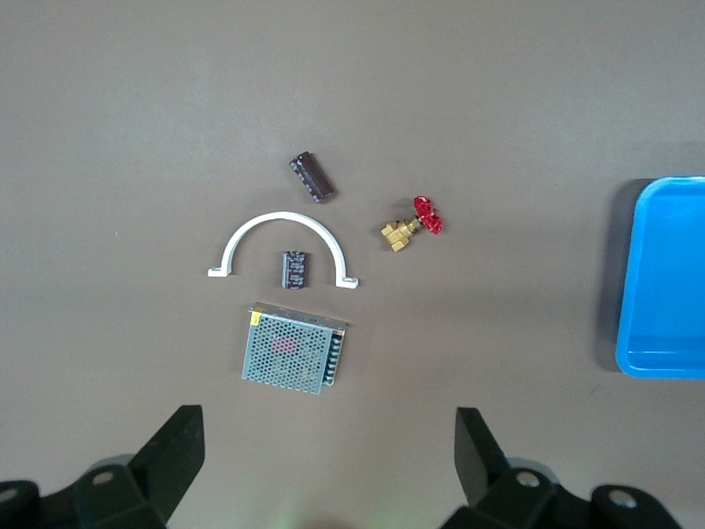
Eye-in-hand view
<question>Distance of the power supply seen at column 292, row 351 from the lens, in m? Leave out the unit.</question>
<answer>0.571</answer>
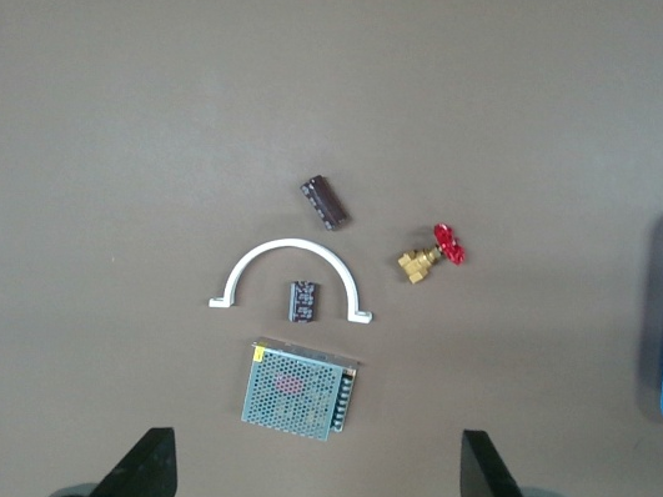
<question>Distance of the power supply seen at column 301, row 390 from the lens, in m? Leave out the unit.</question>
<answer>0.581</answer>
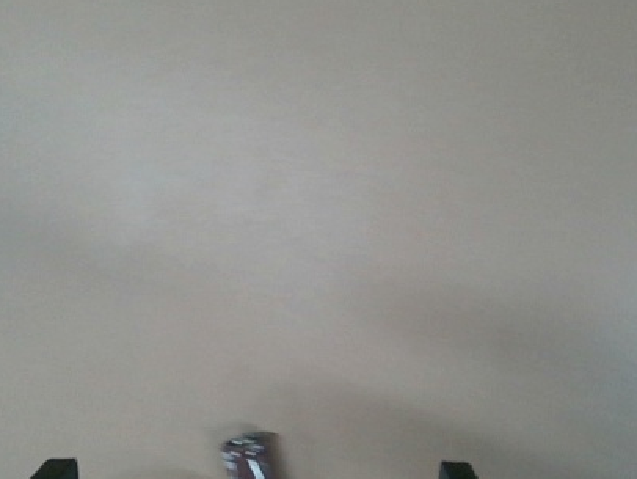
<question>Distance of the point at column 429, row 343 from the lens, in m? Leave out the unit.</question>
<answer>0.373</answer>
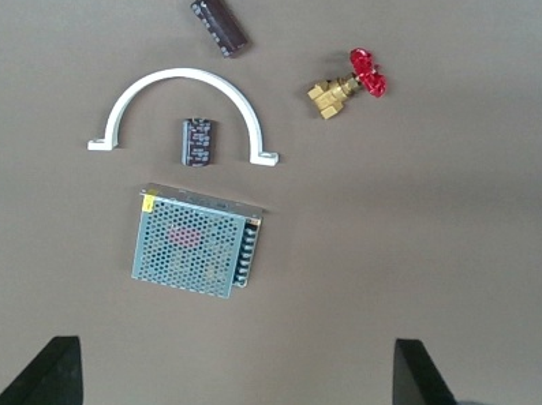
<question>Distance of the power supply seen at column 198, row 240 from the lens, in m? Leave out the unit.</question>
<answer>0.566</answer>
